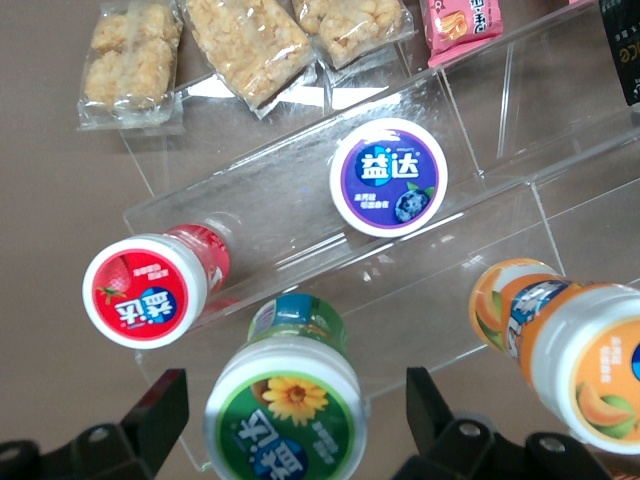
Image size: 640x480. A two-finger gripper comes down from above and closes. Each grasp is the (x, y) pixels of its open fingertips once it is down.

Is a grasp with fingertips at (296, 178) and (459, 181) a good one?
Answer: Yes

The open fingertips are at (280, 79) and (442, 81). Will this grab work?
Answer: No

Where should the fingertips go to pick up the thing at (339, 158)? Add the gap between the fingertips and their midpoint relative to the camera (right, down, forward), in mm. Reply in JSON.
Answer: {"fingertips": [[368, 107], [387, 253]], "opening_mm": 78, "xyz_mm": [29, -31, 206]}

